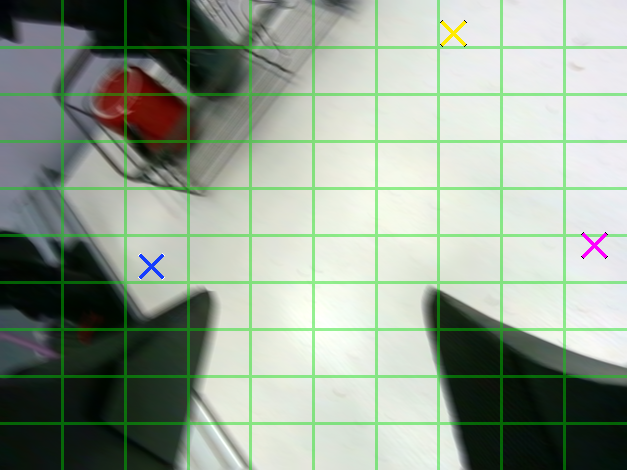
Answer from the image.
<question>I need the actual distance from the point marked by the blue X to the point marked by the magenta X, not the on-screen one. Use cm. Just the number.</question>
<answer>48.4</answer>
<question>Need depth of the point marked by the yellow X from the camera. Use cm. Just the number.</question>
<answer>41.4</answer>
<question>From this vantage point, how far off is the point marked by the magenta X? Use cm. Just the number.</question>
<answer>30.7</answer>
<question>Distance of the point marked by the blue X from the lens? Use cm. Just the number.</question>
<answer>50.3</answer>
